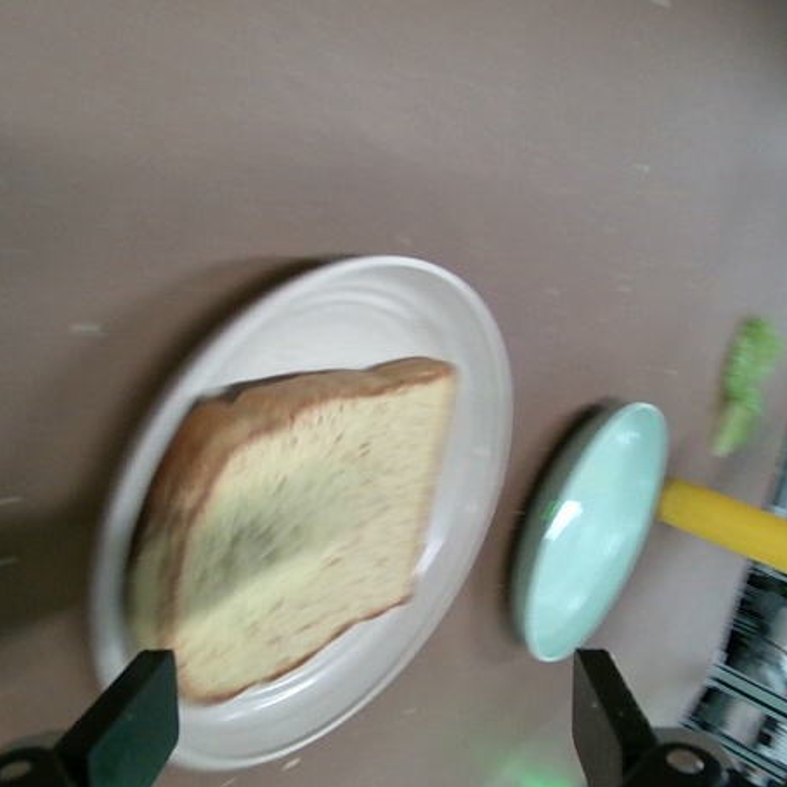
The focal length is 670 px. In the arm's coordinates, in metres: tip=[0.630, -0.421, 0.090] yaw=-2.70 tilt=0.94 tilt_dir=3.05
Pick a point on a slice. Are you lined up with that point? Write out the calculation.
Slice: at (281, 536)
Going straight down, the gripper lands at: (206, 543)
Gap right in the picture ≈ 0.028 m
Gap up in the picture ≈ -0.015 m
Picture right, in the arm's axes = (cos(yaw), sin(yaw)) = (cos(-2.70), sin(-2.70)) = (-0.904, -0.427)
Picture up, in the arm's axes = (-sin(yaw), cos(yaw)) = (0.427, -0.904)
Move = gap right × picture right + gap up × picture up = 0.028 × (-0.904, -0.427) + (-0.015) × (0.427, -0.904) = (-0.032, 0.002) m
Target = tip + move = (0.630, -0.421) + (-0.032, 0.002) = (0.598, -0.419) m
Distance to move = √((-0.032)² + 0.002²) = 0.032 m
Lined up (within 0.02 m)? 0.032 ≥ 0.02, so no
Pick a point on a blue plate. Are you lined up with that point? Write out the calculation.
Blue plate: at (585, 531)
Going straight down, the gripper lands at: (206, 543)
Gap right in the picture ≈ 0.323 m
Gap up in the picture ≈ -0.213 m
Picture right, in the arm's axes = (cos(yaw), sin(yaw)) = (cos(-2.70), sin(-2.70)) = (-0.904, -0.427)
Picture up, in the arm's axes = (-sin(yaw), cos(yaw)) = (0.427, -0.904)
Move = gap right × picture right + gap up × picture up = 0.323 × (-0.904, -0.427) + (-0.213) × (0.427, -0.904) = (-0.383, 0.055) m
Target = tip + move = (0.630, -0.421) + (-0.383, 0.055) = (0.247, -0.366) m
Distance to move = √((-0.383)² + 0.055²) = 0.387 m
Lined up (within 0.02 m)? 0.387 ≥ 0.02, so no
